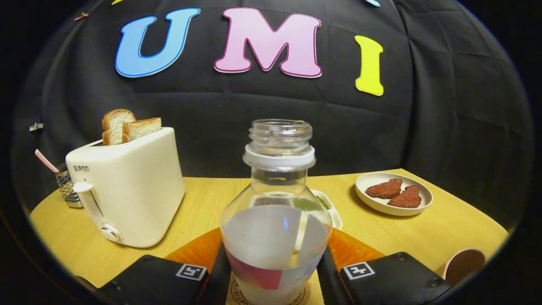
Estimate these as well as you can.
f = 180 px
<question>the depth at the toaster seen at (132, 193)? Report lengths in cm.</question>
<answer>Estimated at 15.1 centimetres.</answer>
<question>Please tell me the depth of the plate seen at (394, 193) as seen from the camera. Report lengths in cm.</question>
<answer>It's roughly 32.8 centimetres from the lens.</answer>
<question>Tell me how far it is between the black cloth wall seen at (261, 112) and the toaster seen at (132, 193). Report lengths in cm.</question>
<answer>It comes to 44.2 centimetres.</answer>
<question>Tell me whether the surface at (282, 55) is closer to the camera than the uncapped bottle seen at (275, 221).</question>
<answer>no</answer>
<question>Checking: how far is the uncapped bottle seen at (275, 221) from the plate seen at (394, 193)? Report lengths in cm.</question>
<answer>Roughly 37.7 centimetres.</answer>
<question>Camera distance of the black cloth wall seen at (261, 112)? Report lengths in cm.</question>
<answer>It's roughly 52.9 centimetres from the lens.</answer>
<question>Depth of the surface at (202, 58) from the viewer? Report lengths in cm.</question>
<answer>44.3 centimetres from the camera.</answer>
